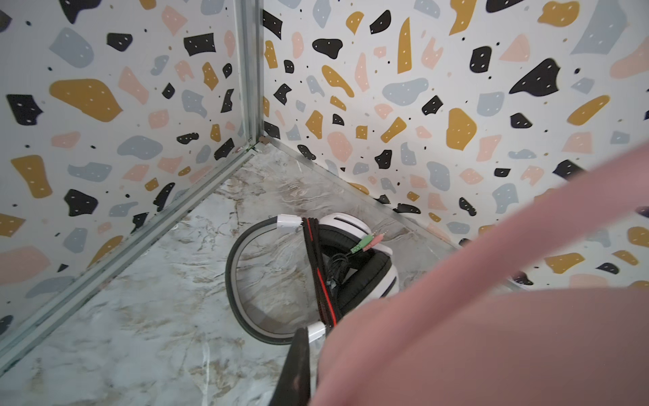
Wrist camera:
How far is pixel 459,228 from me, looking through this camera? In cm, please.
45.2 centimetres
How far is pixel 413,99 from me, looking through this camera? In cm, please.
34.5 centimetres
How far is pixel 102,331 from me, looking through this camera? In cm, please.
27.7 centimetres
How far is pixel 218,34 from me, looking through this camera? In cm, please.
35.4 centimetres
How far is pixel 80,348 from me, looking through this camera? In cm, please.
26.5 centimetres
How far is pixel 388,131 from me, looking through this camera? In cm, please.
39.6 centimetres
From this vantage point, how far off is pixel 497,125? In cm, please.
31.5 centimetres
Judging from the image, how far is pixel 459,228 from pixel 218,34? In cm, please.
52.8 centimetres
